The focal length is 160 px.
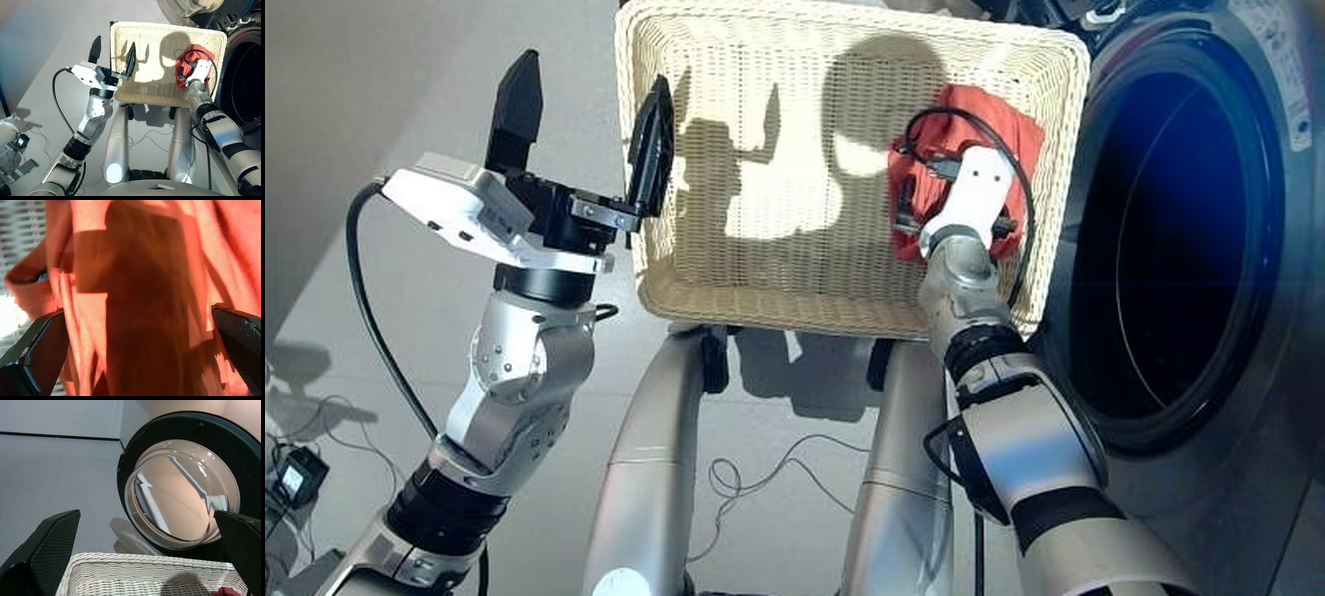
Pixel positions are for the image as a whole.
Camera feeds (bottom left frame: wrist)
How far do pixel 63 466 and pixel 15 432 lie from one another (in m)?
0.752

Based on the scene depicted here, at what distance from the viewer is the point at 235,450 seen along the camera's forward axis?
0.282 meters

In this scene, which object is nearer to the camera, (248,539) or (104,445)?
(248,539)

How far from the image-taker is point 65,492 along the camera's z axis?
3.121 feet

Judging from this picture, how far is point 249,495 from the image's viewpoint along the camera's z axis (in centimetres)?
29.7

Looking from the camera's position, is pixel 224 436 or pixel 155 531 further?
pixel 155 531

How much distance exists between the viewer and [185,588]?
0.328 m

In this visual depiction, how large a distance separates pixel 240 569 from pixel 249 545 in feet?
0.056

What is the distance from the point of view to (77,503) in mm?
898

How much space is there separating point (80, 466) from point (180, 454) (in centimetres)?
99.1

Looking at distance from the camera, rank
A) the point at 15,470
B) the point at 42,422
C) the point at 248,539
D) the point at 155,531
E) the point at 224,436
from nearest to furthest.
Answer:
the point at 248,539 < the point at 224,436 < the point at 155,531 < the point at 15,470 < the point at 42,422

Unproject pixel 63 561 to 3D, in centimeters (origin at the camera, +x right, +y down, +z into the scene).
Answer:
(-3.6, 3.3, 8.7)

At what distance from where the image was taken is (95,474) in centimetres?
115.6

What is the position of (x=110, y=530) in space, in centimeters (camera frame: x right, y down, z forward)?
(-9.5, 15.3, 79.7)

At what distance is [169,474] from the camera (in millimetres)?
375

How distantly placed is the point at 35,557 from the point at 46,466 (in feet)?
3.987

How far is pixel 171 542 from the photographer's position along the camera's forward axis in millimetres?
386
